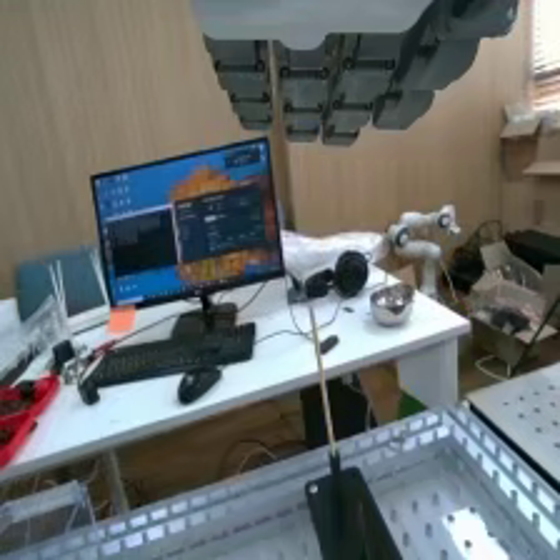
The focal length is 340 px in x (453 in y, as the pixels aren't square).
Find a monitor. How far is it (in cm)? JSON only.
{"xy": [201, 223], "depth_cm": 105.2}
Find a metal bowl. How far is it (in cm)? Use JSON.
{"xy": [391, 306], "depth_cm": 86.4}
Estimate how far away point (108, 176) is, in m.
1.036
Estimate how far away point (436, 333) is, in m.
0.807
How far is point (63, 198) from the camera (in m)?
2.532
